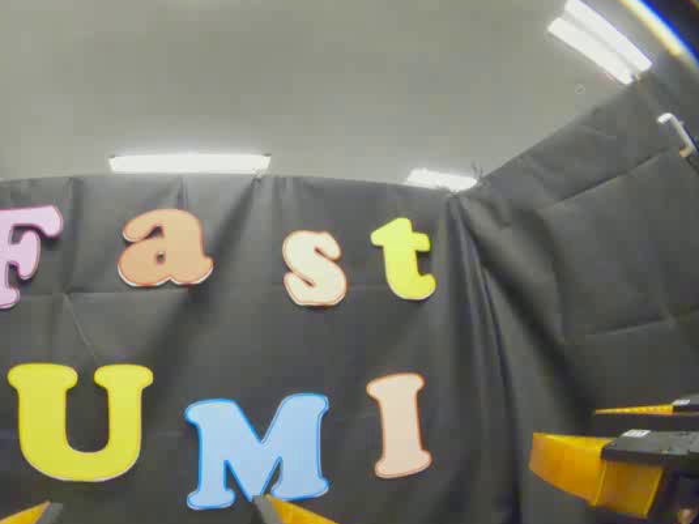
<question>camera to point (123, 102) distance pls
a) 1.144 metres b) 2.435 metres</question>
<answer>b</answer>
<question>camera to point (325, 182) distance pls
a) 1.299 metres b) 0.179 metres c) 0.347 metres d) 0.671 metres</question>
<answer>a</answer>
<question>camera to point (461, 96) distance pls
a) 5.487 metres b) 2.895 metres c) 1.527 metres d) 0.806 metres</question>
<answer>b</answer>
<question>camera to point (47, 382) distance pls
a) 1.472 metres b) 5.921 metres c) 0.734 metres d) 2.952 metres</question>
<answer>c</answer>
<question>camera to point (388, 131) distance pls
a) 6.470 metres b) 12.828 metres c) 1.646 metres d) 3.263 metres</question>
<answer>d</answer>
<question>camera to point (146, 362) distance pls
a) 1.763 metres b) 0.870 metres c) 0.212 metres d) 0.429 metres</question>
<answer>b</answer>
